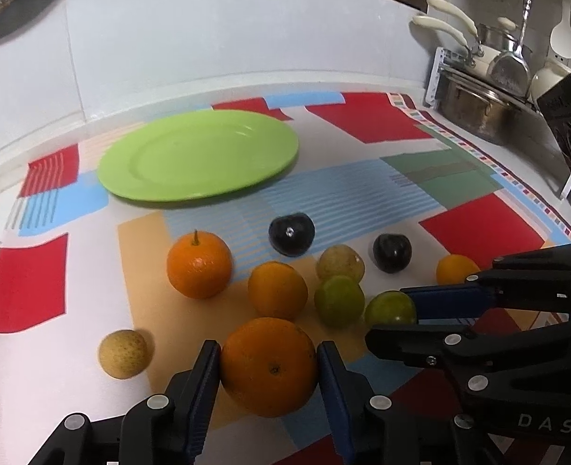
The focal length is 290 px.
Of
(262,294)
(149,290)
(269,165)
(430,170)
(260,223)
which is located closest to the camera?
(262,294)

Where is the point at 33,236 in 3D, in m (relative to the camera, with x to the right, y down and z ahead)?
(-0.239, -0.007, 0.200)

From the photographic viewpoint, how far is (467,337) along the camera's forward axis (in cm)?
9.2

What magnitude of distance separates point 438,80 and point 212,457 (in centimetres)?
77.1

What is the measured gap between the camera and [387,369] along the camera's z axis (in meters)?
0.14

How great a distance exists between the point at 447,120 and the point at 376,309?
24.13 inches

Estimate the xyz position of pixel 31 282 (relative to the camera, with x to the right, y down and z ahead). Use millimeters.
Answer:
(-200, 31, 160)

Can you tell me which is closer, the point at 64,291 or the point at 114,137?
the point at 64,291

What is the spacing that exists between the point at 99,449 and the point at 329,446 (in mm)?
103

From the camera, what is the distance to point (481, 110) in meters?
0.48

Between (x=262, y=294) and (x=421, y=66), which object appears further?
(x=421, y=66)

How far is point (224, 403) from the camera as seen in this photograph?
0.12 m

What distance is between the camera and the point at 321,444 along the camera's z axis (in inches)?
4.28

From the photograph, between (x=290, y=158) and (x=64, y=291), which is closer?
(x=64, y=291)

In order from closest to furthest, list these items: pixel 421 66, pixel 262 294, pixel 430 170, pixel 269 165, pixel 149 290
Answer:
pixel 262 294, pixel 149 290, pixel 269 165, pixel 430 170, pixel 421 66

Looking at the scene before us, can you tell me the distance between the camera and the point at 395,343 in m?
0.12

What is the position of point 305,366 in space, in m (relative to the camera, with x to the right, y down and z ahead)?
(0.008, 0.049, 0.099)

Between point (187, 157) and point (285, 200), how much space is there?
0.13 m

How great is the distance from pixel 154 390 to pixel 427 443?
128mm

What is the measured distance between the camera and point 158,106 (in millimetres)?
367

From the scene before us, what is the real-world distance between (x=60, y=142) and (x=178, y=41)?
0.22 metres

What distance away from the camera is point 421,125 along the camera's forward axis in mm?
475

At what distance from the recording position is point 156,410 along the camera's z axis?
6.3 cm
